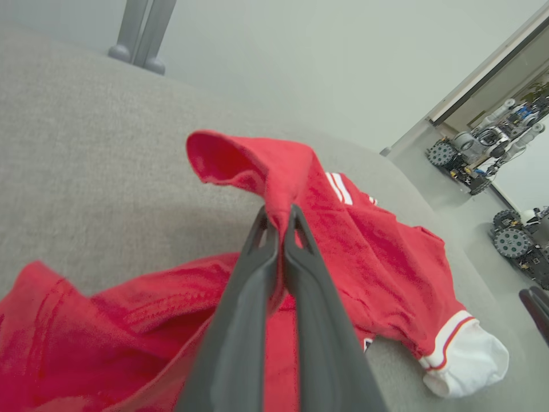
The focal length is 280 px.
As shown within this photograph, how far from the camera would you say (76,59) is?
0.840ft

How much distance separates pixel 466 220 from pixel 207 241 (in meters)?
2.552

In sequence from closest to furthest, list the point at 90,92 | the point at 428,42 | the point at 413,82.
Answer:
1. the point at 90,92
2. the point at 428,42
3. the point at 413,82

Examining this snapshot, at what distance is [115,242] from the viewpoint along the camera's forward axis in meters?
0.165

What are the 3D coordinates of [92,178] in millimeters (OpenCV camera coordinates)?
(-120, -18, 181)

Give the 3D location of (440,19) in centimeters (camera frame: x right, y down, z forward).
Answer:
(44.3, -50.0, 72.2)

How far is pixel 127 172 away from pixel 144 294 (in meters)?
0.099

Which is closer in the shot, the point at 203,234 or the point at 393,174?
the point at 203,234

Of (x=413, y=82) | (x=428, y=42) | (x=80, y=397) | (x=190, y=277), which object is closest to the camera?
(x=80, y=397)

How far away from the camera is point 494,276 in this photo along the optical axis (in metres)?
1.809

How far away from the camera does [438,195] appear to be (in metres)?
2.201

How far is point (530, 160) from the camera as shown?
2942 mm

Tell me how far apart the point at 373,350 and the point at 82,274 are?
22.4 centimetres

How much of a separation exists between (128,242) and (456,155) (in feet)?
9.761

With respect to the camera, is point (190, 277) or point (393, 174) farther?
point (393, 174)

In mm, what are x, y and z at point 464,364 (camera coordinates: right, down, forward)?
(170, 143, 251)

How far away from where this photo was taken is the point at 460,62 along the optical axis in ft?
2.908

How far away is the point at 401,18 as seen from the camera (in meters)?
0.684

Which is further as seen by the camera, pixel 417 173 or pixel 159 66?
pixel 417 173

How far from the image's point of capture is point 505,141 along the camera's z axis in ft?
8.040

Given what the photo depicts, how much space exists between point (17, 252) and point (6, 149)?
2.81 inches

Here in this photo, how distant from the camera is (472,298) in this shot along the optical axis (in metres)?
0.416

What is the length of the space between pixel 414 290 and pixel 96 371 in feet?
0.820
